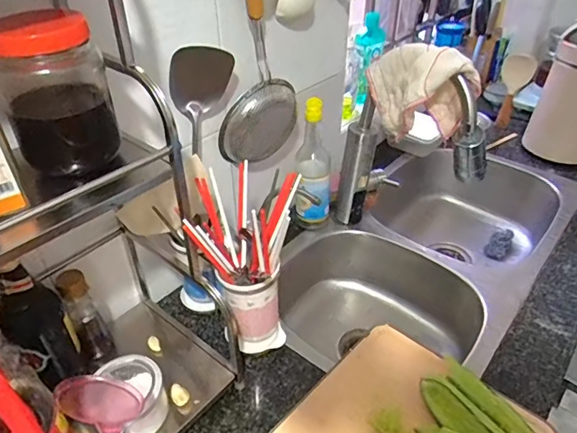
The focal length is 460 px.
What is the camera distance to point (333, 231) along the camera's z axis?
939mm

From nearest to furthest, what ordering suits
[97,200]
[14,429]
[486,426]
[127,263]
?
[14,429] → [97,200] → [486,426] → [127,263]

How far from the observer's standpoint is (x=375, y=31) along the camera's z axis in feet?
3.508

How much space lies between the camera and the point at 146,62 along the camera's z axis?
0.586 metres

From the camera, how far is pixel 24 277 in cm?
50.9

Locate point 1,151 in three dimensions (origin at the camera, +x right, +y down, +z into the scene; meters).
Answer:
(-0.232, -0.052, 0.371)

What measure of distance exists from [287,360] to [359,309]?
0.323 metres

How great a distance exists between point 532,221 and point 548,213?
2.00 inches

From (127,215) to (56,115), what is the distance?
0.557 ft

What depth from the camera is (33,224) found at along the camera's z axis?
1.380 ft

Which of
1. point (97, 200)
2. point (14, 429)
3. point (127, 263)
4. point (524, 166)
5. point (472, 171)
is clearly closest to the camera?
point (14, 429)

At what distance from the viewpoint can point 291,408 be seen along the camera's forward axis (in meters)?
0.626

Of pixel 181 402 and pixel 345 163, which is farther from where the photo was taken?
pixel 345 163

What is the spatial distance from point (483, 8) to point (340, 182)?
2.559ft

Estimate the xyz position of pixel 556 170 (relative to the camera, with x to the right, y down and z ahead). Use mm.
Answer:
(657, -111, 1121)

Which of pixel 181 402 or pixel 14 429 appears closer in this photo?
pixel 14 429

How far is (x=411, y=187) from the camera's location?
1.259 m

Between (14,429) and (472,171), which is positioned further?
(472,171)

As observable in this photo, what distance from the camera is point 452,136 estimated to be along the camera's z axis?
28.54 inches

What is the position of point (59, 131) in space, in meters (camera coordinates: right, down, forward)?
(-0.214, -0.080, 0.430)

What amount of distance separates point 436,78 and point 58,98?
50.0 centimetres

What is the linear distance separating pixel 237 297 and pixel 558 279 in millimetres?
602

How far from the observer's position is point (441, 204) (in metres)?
1.232
